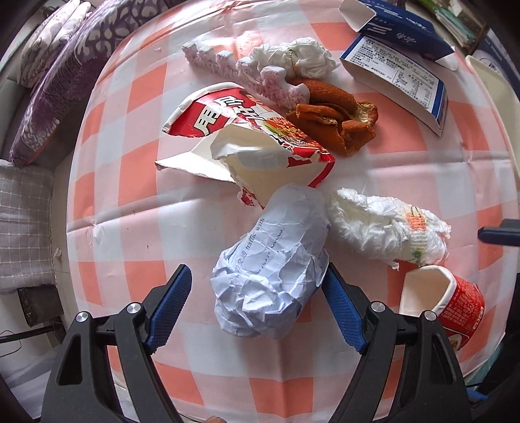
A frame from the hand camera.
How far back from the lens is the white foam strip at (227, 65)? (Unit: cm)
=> Approx. 13.0 centimetres.
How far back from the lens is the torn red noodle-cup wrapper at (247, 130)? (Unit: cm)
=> Approx. 8.2 centimetres.
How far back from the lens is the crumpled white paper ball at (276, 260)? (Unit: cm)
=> Approx. 8.5 centimetres.
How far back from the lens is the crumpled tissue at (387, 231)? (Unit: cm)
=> Approx. 8.7 centimetres.
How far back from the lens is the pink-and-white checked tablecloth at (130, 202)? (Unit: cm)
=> Approx. 16.1 centimetres.
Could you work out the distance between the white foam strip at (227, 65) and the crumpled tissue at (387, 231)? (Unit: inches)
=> Approx. 6.5 inches.
